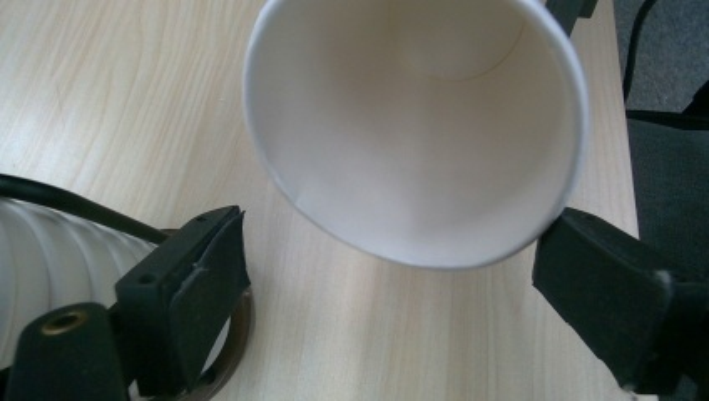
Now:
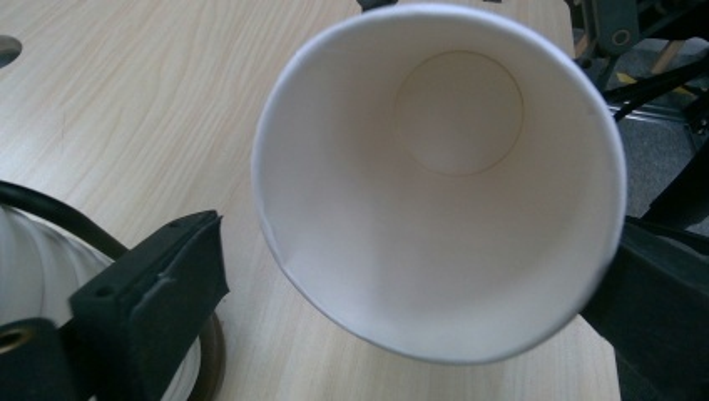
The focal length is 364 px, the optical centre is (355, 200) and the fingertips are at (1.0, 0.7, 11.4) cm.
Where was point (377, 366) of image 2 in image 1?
[398, 297]
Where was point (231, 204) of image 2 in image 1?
[236, 155]
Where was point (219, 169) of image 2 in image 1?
[219, 121]
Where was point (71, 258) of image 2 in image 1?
[72, 235]
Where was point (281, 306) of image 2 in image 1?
[300, 251]
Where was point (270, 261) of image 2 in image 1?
[283, 207]
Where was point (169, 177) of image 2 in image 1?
[172, 137]
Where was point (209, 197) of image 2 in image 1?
[214, 152]
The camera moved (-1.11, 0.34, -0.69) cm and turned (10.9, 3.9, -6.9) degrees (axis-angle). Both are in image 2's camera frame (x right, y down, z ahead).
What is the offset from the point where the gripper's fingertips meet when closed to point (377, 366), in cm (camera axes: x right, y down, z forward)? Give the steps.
Match in image 1: (398, 297)
Lens distortion: small
Without the rotation = (398, 297) rotated by (-10.9, -3.9, 6.9) degrees = (358, 379)
Shift in x = 358 - 377 = -19 px
Pixels from centre = 358 - 355 = 3 px
Depth = (focal length * move right - pixels from centre * move ahead) / shift = (364 * (-1.11) - 3 * (-0.69)) / (-19) = (-404.04 - (-2.07)) / (-19) = -401.97 / (-19) = 21.2 cm
Right of the camera = (x - centre x) * depth / focal length = (377 - 355) * 21.2 / 364 = 1.3 cm
Down from the camera = (y - centre y) * depth / focal length = (366 - 200) * 21.2 / 364 = 9.7 cm
From the fingertips = (right, down, depth) - fingertips = (1.3, 9.7, 21.2) - (1.0, 0.7, 11.4) = (0.3, 9.0, 9.8) cm
Between the fingers? no
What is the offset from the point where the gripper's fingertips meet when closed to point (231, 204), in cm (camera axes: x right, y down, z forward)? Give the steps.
Match in image 1: (236, 155)
Lens distortion: small
Without the rotation = (236, 155) rotated by (-10.9, -3.9, 6.9) degrees = (211, 208)
Shift in x = 211 - 231 = -20 px
Pixels from centre = 211 - 355 = -144 px
Depth = (focal length * move right - pixels from centre * move ahead) / shift = (364 * (-1.11) - (-144) * (-0.69)) / (-20) = (-404.04 - 99.36) / (-20) = -503.4 / (-20) = 25.2 cm
Right of the camera = (x - centre x) * depth / focal length = (231 - 355) * 25.2 / 364 = -8.6 cm
Down from the camera = (y - centre y) * depth / focal length = (204 - 200) * 25.2 / 364 = 0.3 cm
From the fingertips = (right, down, depth) - fingertips = (-8.6, 0.3, 25.2) - (1.0, 0.7, 11.4) = (-9.6, -0.4, 13.8) cm
Between the fingers? no
